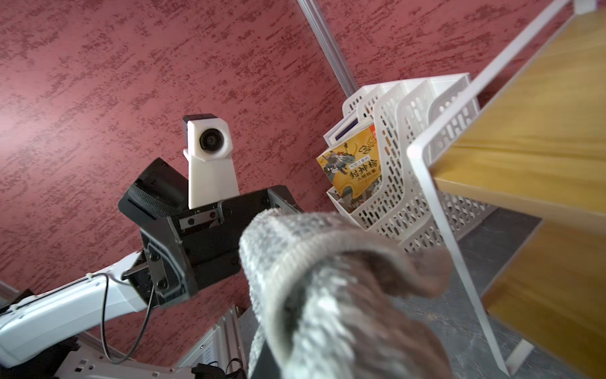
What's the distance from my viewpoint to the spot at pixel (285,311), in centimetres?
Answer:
about 5.6 centimetres
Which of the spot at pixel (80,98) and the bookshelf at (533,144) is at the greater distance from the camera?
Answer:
the spot at pixel (80,98)
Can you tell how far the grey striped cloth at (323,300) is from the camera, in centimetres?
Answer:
about 5.3 centimetres
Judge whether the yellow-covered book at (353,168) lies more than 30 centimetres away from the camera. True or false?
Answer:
true
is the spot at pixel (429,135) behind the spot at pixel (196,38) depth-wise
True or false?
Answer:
false
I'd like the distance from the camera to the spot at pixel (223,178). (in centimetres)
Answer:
about 22.0 centimetres
